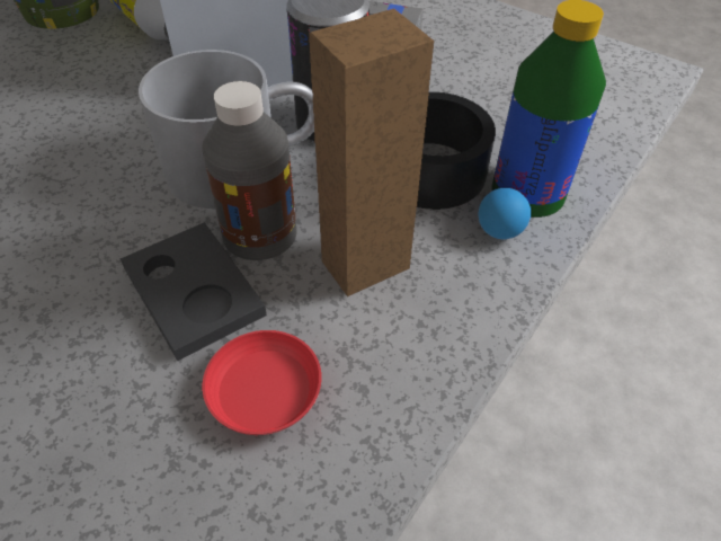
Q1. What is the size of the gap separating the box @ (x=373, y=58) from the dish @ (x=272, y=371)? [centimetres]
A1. 5.6

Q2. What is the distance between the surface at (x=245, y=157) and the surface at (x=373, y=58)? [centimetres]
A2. 12.7

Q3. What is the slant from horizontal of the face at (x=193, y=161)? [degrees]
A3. 89

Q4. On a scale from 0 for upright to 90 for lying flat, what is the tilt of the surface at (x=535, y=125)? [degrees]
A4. 0

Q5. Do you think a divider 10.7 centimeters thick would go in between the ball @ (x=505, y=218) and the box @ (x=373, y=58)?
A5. no

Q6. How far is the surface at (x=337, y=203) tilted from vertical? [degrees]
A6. 0

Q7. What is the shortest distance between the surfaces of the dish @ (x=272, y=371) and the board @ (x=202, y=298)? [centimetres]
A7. 1.5

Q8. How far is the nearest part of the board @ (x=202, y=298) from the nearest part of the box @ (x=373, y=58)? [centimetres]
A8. 5.8

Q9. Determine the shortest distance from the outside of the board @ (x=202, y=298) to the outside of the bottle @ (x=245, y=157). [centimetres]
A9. 0.5

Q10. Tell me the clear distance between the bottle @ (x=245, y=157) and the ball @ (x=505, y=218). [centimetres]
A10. 14.3

